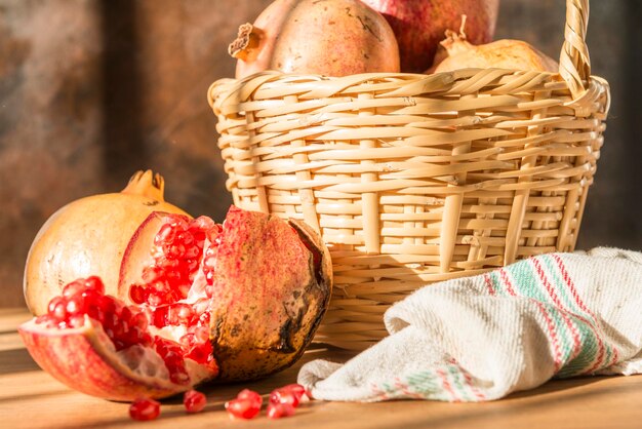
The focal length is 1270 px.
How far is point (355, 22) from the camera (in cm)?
66.3
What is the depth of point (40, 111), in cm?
92.0
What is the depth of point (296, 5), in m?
0.681
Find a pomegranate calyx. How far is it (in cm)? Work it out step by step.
Position in the image: (146, 185)
Opposite edges: (127, 183), (164, 188)
Apparent size = √((164 − 127)² + (188 − 183)²) = 37 px
Physical size ≈ 2.3 cm
Distance = focal length × physical size / apparent size = 1270 × 2.3 / 37 = 78.9 cm
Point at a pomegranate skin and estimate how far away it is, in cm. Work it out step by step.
Position in the image: (266, 294)
Opposite edges: (251, 378), (278, 218)
Apparent size = √((278 − 251)² + (378 − 218)²) = 162 px
Physical size ≈ 7.2 cm
Distance = focal length × physical size / apparent size = 1270 × 7.2 / 162 = 56.4 cm
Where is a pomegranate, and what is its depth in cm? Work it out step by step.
Position in the image: (188, 309)
Opposite edges: (34, 358), (329, 263)
Apparent size = √((329 − 34)² + (358 − 263)²) = 310 px
Physical size ≈ 13.7 cm
Distance = focal length × physical size / apparent size = 1270 × 13.7 / 310 = 56.1 cm
